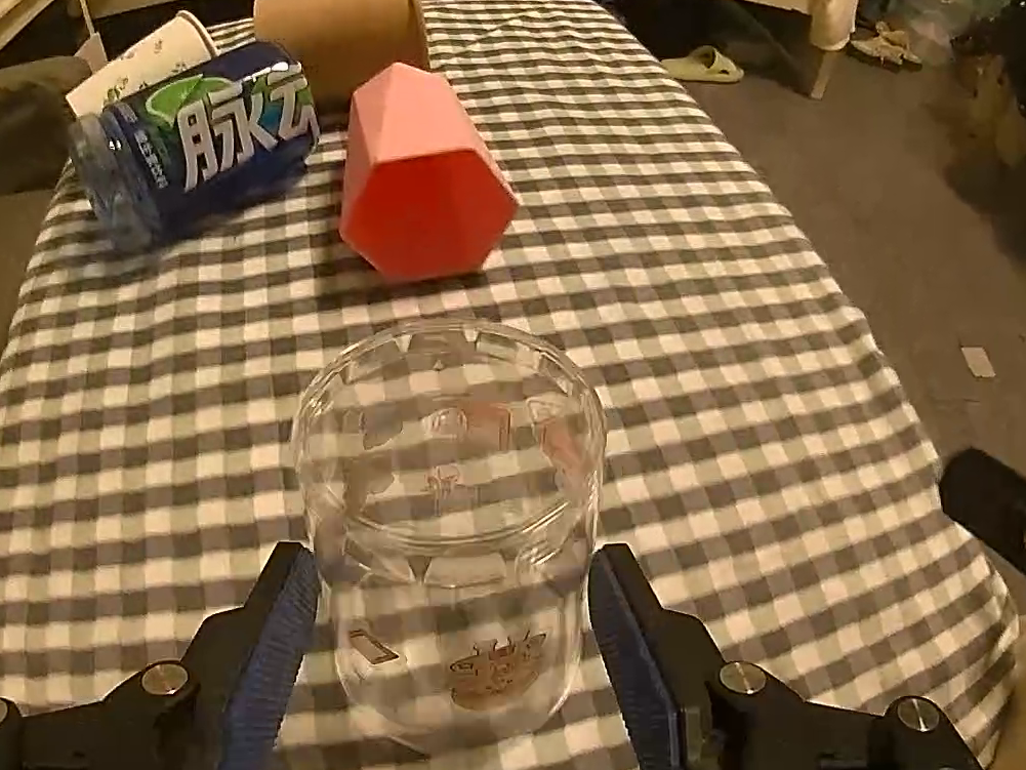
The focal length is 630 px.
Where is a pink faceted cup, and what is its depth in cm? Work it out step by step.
Position in the image: (417, 177)
Edge pixels: (339, 223), (482, 138)
Size in pixels = sqrt((482 - 339)**2 + (223 - 138)**2) = 166 px
Actual size ~ 6.1 cm
Depth = focal length * actual size / size in pixels = 630 * 6.1 / 166 = 23.2 cm
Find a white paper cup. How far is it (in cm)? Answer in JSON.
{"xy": [145, 62], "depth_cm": 26.5}
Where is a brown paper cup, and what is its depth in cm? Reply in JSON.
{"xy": [346, 12], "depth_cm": 27.4}
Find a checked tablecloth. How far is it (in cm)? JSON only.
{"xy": [731, 330], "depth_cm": 24.6}
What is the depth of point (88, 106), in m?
0.259
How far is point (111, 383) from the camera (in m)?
0.226
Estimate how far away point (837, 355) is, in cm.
23.9
